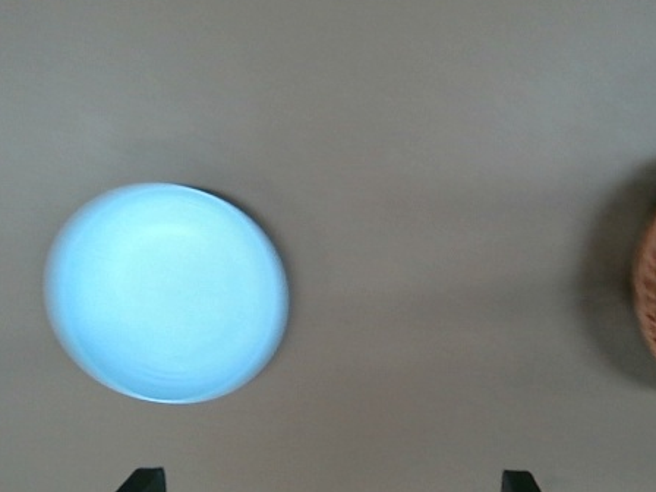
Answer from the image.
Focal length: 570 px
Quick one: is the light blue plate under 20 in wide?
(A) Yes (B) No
A
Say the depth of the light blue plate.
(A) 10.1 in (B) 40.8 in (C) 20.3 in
C
